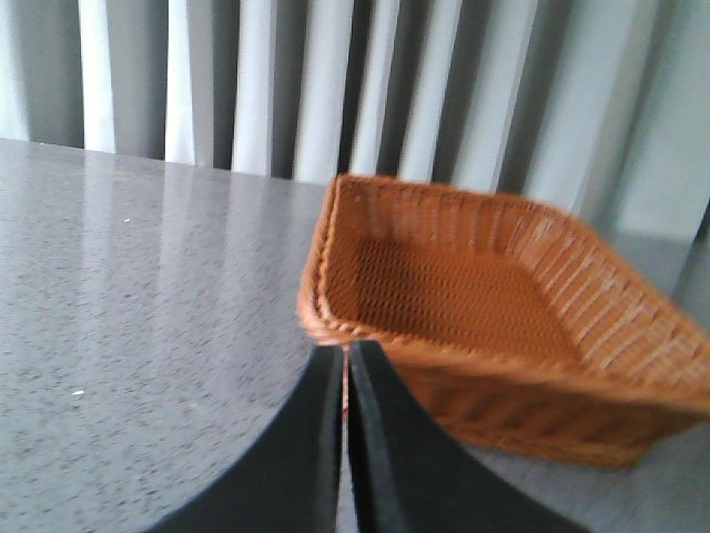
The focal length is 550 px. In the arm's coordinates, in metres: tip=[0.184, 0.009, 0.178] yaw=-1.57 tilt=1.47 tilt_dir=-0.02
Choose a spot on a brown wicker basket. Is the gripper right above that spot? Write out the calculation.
Brown wicker basket: at (620, 322)
Where the gripper would land: below the image
Offset right in the image ≈ 0.211 m
Offset up in the image ≈ 0.230 m
Image right, in the arm's axes = (cos(yaw), sin(yaw)) = (cos(-1.57), sin(-1.57)) = (0.001, -1.000)
Image up, in the arm's axes = (-sin(yaw), cos(yaw)) = (1.000, 0.001)
Move = offset right × image right + offset up × image up = 0.211 × (0.001, -1.000) + 0.230 × (1.000, 0.001) = (0.230, -0.211) m
Target = tip + move = (0.184, 0.009) + (0.230, -0.211) = (0.414, -0.202) m
Distance to move = √(0.230² + (-0.211)²) = 0.312 m
Lined up (within 0.02 m)? 0.312 ≥ 0.02, so no
